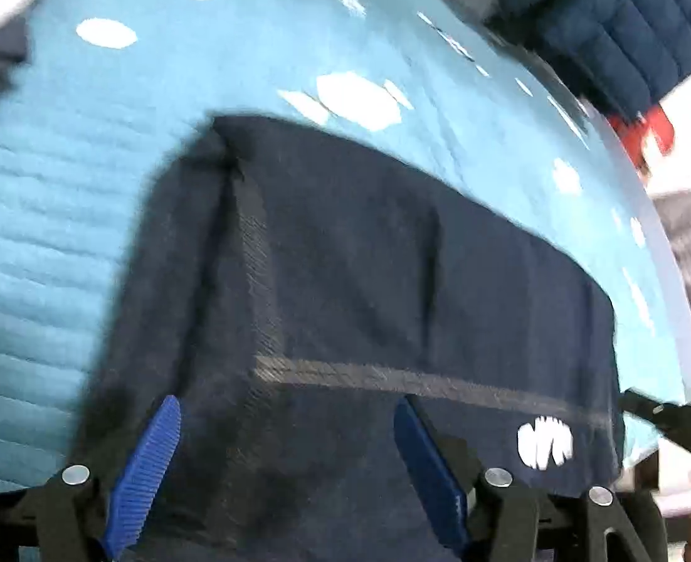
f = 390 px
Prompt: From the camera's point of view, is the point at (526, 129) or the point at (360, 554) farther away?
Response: the point at (526, 129)

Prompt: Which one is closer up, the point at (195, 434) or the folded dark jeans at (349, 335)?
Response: the point at (195, 434)

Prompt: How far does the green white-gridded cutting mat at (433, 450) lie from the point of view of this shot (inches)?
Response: I can't find the green white-gridded cutting mat in this picture.

